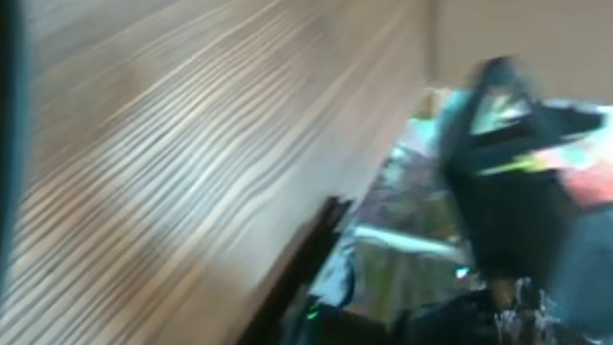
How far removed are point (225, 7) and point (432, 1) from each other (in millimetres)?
493

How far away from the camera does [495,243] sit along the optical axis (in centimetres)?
34.9

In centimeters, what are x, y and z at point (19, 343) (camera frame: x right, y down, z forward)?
(-11.8, 7.1, 26.5)

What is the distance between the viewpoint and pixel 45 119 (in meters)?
0.25

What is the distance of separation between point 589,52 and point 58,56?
686mm

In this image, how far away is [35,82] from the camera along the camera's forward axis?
23.7cm

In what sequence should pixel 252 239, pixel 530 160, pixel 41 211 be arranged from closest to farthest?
pixel 41 211
pixel 530 160
pixel 252 239

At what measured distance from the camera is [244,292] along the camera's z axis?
473 mm

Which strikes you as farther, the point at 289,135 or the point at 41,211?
the point at 289,135

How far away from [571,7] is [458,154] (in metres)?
0.49

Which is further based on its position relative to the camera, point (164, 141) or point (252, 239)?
point (252, 239)

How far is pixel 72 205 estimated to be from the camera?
0.899 ft

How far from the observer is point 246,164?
430mm

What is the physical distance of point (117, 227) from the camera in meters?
0.31

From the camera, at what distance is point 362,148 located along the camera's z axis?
66.8cm

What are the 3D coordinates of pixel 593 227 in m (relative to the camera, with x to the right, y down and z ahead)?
(0.106, 0.020, 0.273)

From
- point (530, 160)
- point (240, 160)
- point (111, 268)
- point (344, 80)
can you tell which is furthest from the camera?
point (344, 80)

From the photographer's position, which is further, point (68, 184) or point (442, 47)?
point (442, 47)

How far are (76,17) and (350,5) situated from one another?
0.33 meters

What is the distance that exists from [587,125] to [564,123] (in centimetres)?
1.3

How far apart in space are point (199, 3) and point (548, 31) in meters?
0.57

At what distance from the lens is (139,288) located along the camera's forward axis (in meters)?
0.34

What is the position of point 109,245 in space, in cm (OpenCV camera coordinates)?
(-9.3, 3.5, 30.8)
